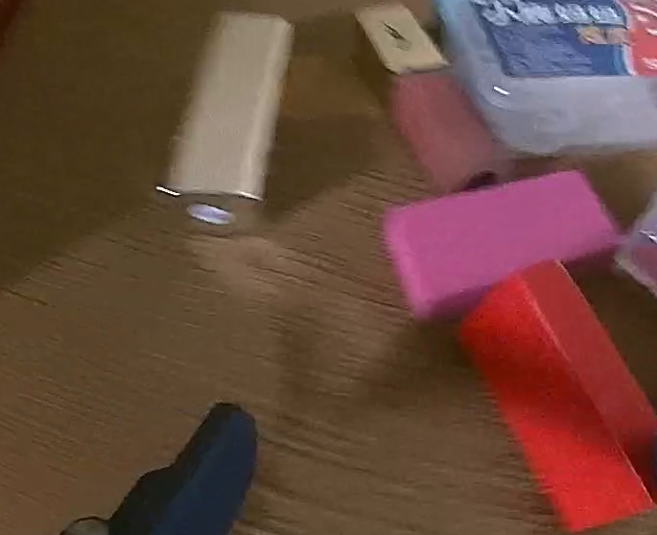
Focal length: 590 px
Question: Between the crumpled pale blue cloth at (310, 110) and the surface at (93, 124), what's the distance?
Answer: Not in this picture.

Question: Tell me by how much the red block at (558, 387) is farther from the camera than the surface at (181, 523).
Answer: 3.9 cm.

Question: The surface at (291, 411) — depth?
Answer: 14.4 cm.

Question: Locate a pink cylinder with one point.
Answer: (443, 133)

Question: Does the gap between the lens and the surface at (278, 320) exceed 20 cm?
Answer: No.

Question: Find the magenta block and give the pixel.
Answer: (501, 238)

